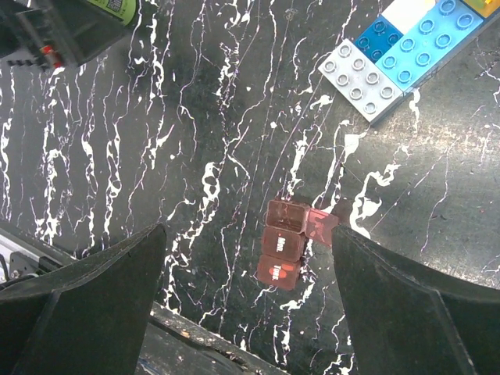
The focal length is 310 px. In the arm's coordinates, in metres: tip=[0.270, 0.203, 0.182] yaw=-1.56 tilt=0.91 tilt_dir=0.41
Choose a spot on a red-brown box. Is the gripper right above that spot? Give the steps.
Red-brown box: at (282, 244)
Going straight down, the gripper lands at: (326, 203)
Offset right in the image ≈ -0.036 m
Offset up in the image ≈ -0.039 m
Image right, in the arm's axes = (cos(yaw), sin(yaw)) = (cos(-1.56), sin(-1.56)) = (0.011, -1.000)
Image up, in the arm's axes = (-sin(yaw), cos(yaw)) = (1.000, 0.011)
Move = offset right * image right + offset up * image up = -0.036 * (0.011, -1.000) + (-0.039) * (1.000, 0.011) = (-0.039, 0.036) m
New position = tip + move = (0.270, 0.203) + (-0.039, 0.036) = (0.231, 0.239) m
Length of the move = sqrt((-0.039)^2 + 0.036^2) = 0.053 m
Lined up (within 0.02 m)? 0.053 >= 0.02, so no
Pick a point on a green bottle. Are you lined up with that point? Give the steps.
Green bottle: at (126, 13)
Going straight down, the gripper lands at: (326, 203)
Offset right in the image ≈ -0.245 m
Offset up in the image ≈ 0.230 m
Image right, in the arm's axes = (cos(yaw), sin(yaw)) = (cos(-1.56), sin(-1.56)) = (0.011, -1.000)
Image up, in the arm's axes = (-sin(yaw), cos(yaw)) = (1.000, 0.011)
Move = offset right * image right + offset up * image up = -0.245 * (0.011, -1.000) + 0.230 * (1.000, 0.011) = (0.227, 0.248) m
New position = tip + move = (0.270, 0.203) + (0.227, 0.248) = (0.497, 0.451) m
Length of the move = sqrt(0.227^2 + 0.248^2) = 0.336 m
Lined up (within 0.02 m)? 0.336 >= 0.02, so no
